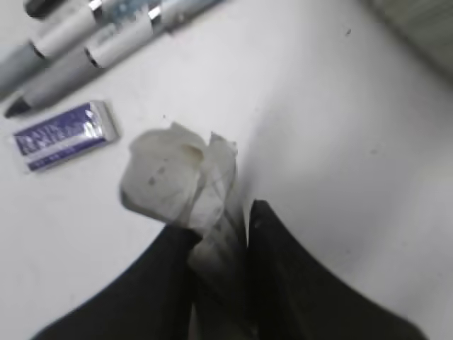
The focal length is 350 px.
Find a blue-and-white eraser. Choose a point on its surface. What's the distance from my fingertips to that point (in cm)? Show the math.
Where the fingertips would meet: at (224, 229), depth ≈ 12.1 cm
Blue-and-white eraser: at (60, 138), depth ≈ 15.9 cm
Forward = object depth − fingertip depth = 15.9 − 12.1 = 3.8 cm
Right of the fingertips ≈ -7.5 cm
Down from the fingertips ≈ -3.4 cm
Distance = √(forward² + right² + down²) = √(3.8² + (-7.5)² + (-3.4)²) = 9.1 cm
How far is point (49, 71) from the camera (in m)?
0.160
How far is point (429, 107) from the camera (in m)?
0.152
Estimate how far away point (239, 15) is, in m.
0.150
